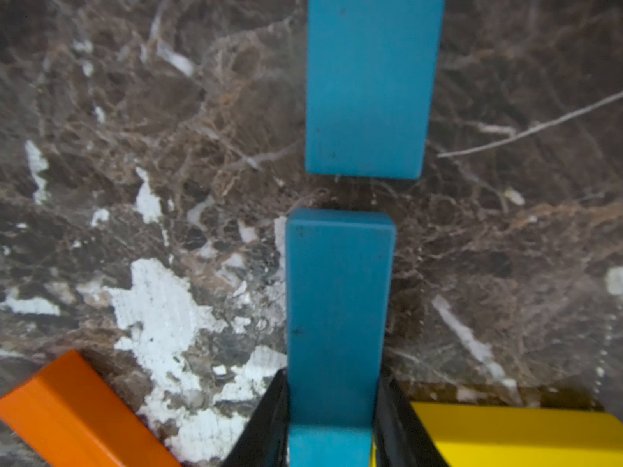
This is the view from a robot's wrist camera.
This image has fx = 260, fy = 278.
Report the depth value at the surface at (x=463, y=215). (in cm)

7.8 cm

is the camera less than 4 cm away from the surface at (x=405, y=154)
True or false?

False

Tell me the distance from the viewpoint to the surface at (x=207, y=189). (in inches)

3.4 in

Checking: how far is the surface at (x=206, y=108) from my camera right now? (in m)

0.080 m

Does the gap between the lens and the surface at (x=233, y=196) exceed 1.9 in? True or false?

True

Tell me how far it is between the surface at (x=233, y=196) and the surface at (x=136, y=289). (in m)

0.051 m

